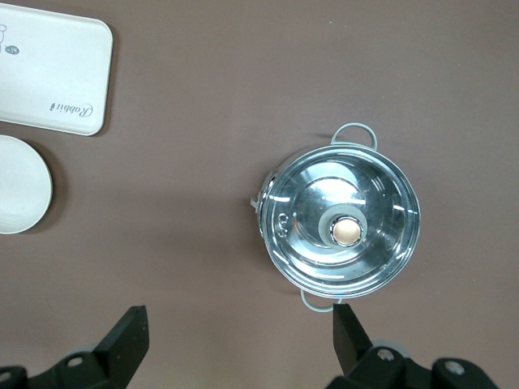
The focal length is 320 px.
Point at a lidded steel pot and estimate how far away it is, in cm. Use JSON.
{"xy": [340, 229], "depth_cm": 43.7}
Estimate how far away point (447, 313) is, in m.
0.618
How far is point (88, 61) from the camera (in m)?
0.604
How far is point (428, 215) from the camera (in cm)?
60.1
